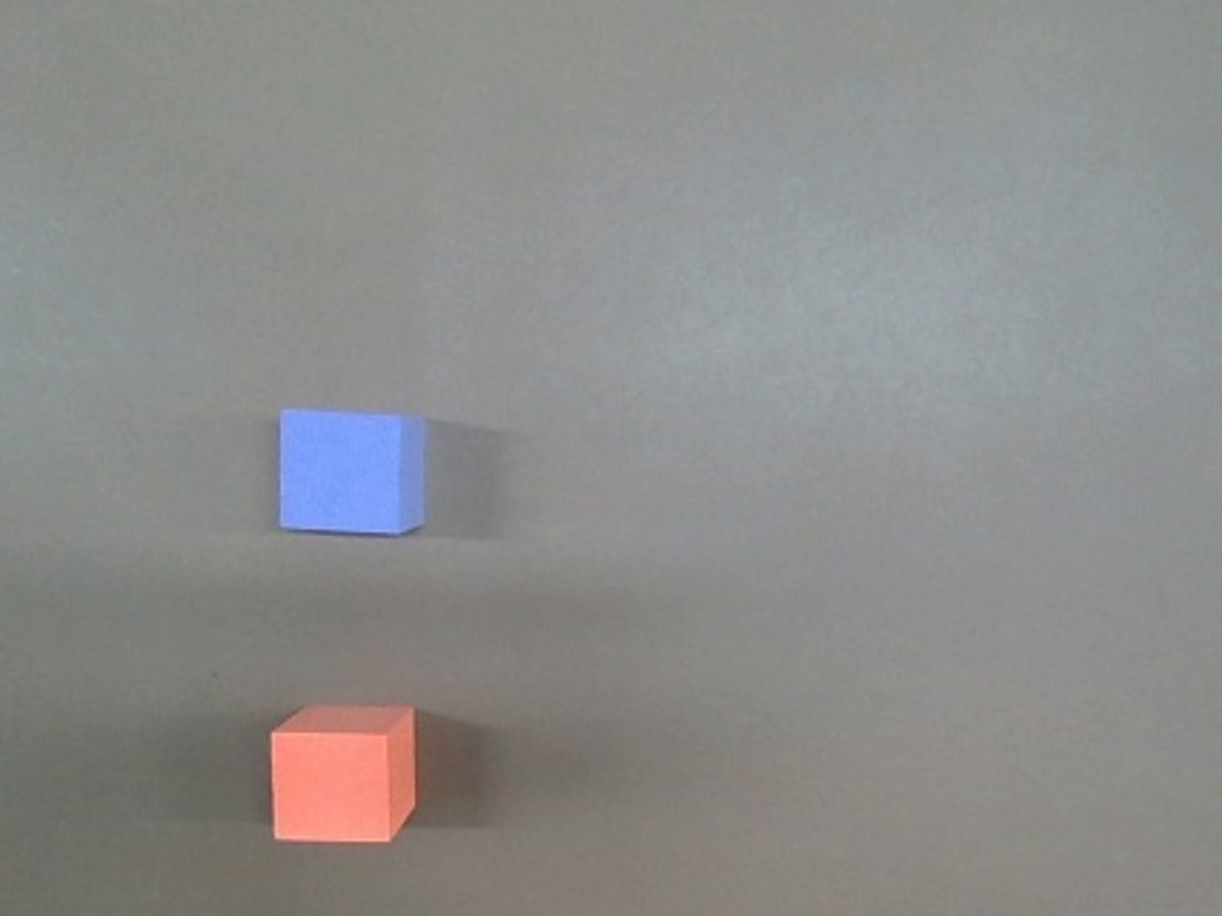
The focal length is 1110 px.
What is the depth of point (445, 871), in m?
0.659
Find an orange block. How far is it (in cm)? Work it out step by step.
Pixel: (341, 757)
Opposite edges: (273, 774), (413, 774)
Apparent size = 413 - 273 = 140 px
Physical size ≈ 7.3 cm
Distance = focal length * physical size / apparent size = 1110 * 7.3 / 140 = 57.9 cm
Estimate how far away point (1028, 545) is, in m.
0.634
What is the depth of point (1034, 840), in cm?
66.5
